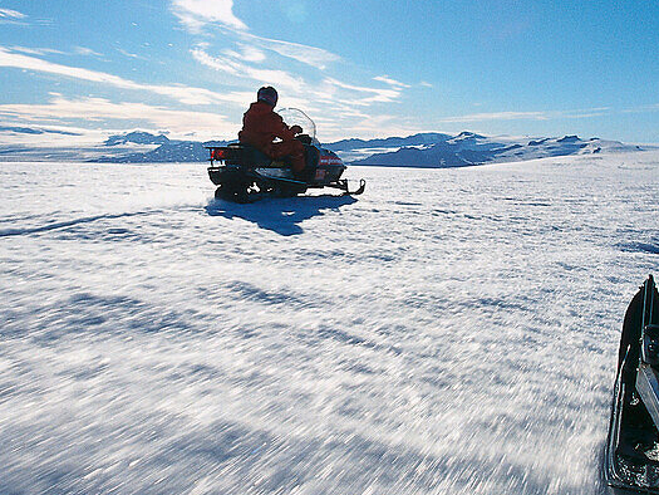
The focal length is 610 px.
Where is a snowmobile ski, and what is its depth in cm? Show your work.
Position in the image: (630, 412)
Edges: (633, 490), (650, 277)
Size in pixels = √((650 − 633)² + (490 − 277)²) = 214 px
True size ≈ 36.4 cm
Depth = focal length × true size ÷ size in pixels = 610 × 36.4 ÷ 214 = 103.8 cm
